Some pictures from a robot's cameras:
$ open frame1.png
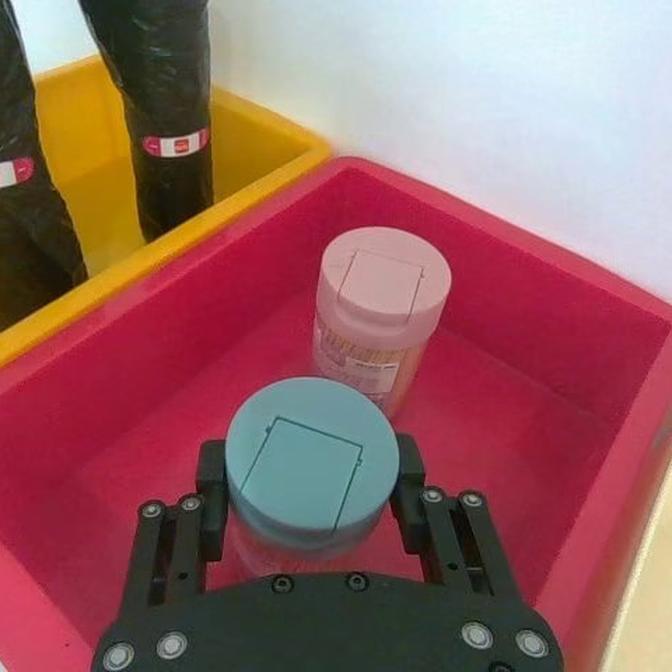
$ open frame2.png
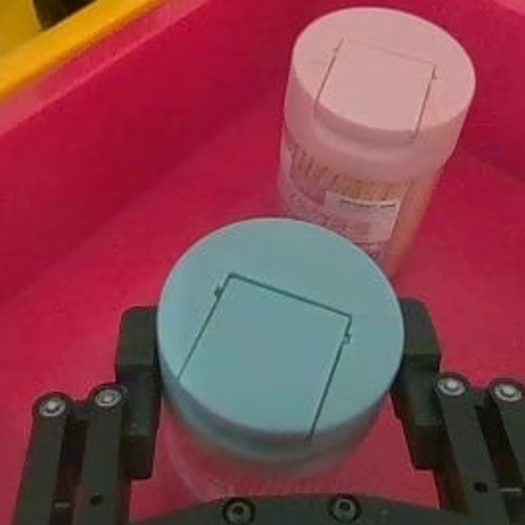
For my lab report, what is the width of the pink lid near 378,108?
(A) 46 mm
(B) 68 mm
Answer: (A)
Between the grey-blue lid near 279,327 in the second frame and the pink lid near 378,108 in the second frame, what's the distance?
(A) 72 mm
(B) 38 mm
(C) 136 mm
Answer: (A)
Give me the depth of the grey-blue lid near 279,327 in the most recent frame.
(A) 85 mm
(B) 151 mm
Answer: (B)
